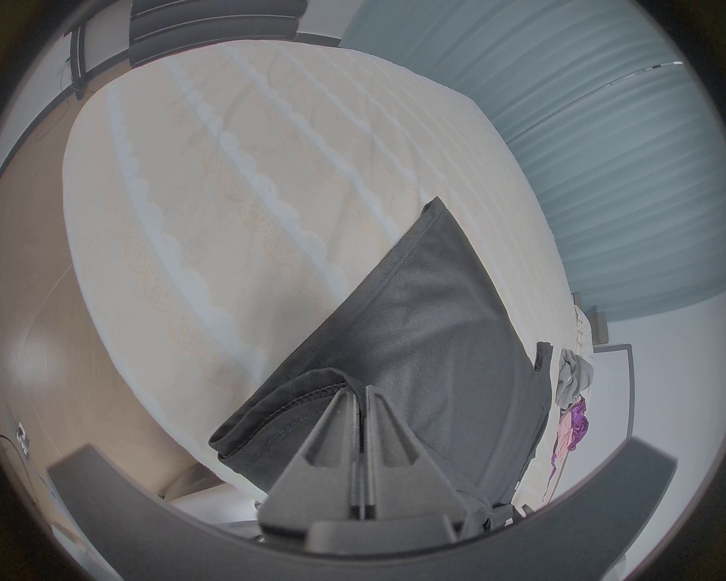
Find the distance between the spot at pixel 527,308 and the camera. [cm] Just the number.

33.3

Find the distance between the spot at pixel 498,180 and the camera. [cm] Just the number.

41.6

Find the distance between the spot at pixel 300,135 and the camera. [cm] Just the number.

14.9

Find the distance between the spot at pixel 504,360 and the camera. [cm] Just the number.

24.4

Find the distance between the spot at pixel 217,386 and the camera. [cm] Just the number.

9.2

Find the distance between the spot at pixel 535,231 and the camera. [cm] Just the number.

53.0

